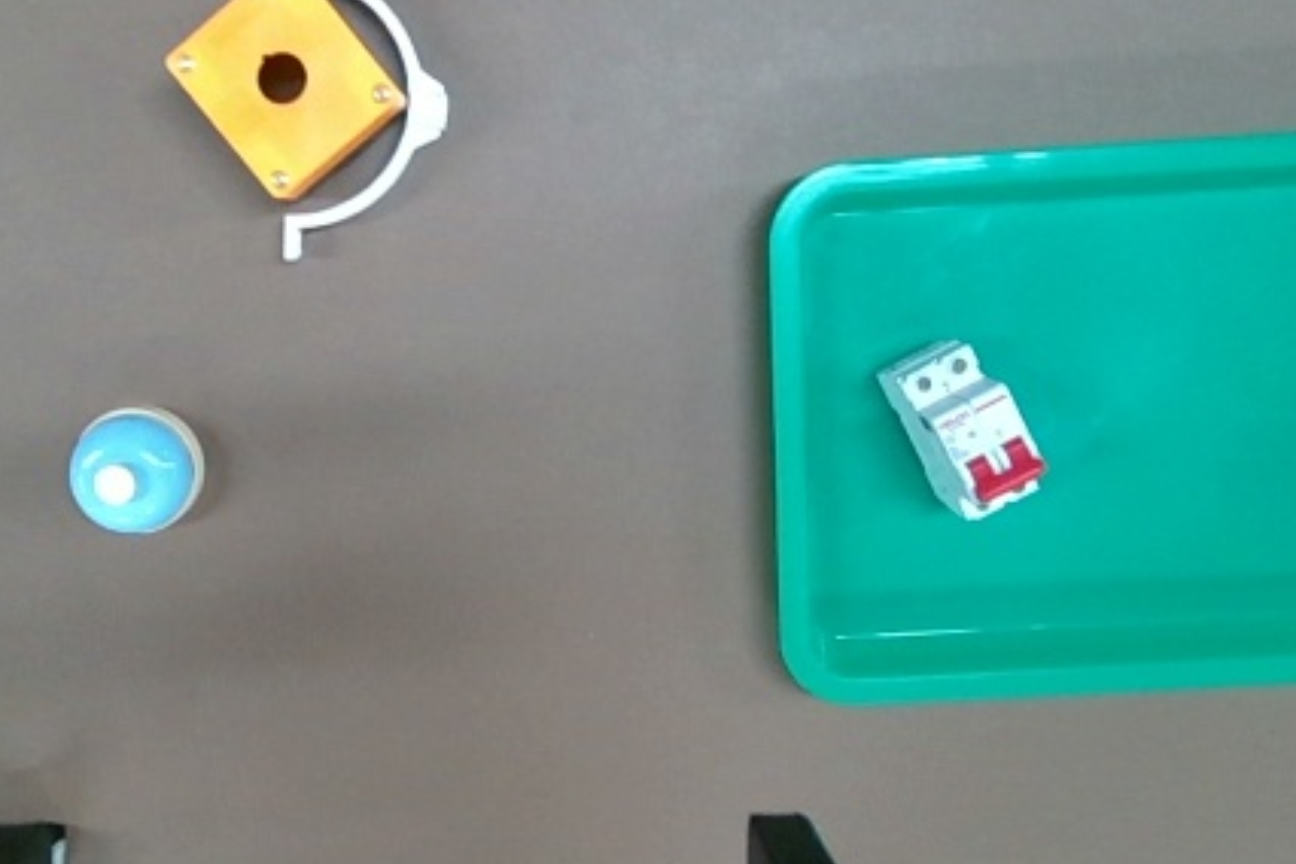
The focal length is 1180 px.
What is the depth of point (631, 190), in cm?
56.9
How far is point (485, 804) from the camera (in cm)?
62.4
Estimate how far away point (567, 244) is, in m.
0.57
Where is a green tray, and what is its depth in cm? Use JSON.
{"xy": [1206, 314], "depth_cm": 56.6}
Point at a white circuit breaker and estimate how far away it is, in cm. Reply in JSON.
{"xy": [975, 445], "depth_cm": 51.3}
